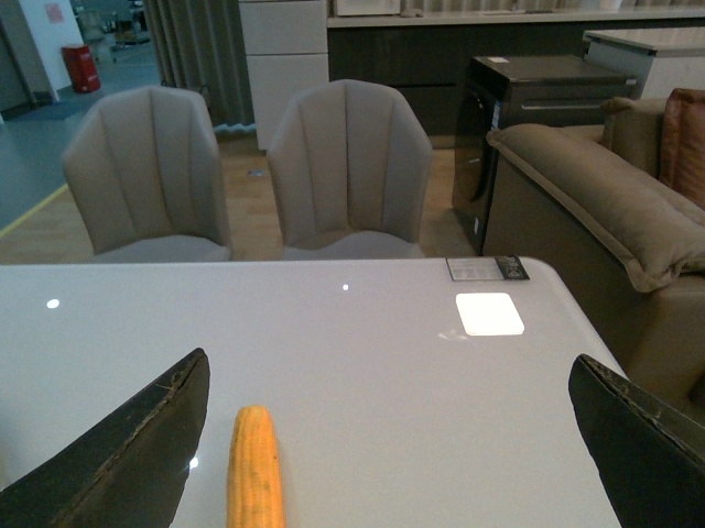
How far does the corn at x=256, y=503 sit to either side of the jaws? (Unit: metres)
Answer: Left: 0.090 metres.
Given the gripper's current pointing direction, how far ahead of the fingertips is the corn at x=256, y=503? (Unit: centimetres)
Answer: 14.3 centimetres.
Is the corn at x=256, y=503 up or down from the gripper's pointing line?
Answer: Down.
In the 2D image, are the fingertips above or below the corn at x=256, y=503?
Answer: Above.
